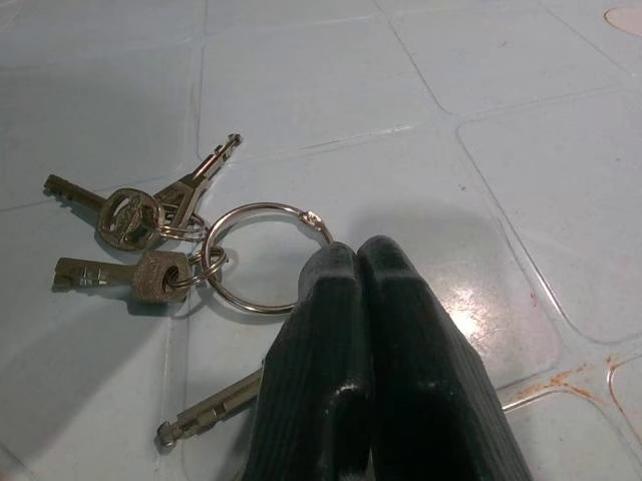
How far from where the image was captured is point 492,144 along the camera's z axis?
0.517 ft

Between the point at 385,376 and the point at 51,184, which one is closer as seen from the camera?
the point at 385,376

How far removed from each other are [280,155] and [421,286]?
9.0 centimetres

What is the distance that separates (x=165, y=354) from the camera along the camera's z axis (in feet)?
0.33

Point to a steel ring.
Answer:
[263,259]

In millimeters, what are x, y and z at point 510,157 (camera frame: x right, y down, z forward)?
(71, -31, 153)

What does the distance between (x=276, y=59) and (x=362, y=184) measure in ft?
0.32

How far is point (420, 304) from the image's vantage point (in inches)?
2.78

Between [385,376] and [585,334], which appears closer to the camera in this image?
[385,376]

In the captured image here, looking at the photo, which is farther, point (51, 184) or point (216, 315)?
point (51, 184)

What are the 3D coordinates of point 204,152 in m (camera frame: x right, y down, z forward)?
(-0.044, -0.033, 0.152)

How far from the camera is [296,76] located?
0.19 meters

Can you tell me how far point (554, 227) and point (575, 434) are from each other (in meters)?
0.06

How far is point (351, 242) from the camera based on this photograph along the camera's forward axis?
0.412 feet

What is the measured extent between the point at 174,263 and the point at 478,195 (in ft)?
0.33

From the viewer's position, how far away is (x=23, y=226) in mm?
127

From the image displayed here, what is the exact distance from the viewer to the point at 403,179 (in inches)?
5.68

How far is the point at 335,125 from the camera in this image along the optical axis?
16.4cm
